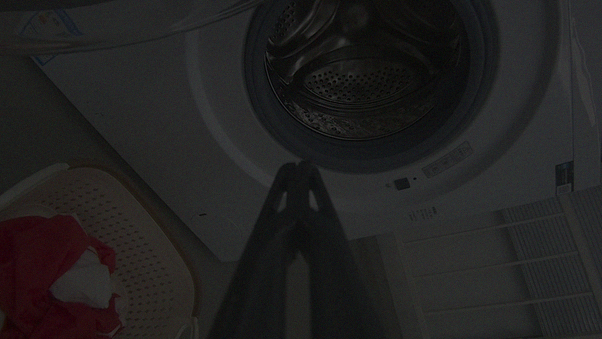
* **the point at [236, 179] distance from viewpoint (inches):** 22.3
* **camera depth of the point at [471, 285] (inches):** 60.8
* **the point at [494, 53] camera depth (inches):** 15.1
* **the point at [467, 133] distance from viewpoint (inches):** 18.1
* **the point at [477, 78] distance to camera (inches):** 15.8
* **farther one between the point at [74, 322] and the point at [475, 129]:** point at [475, 129]
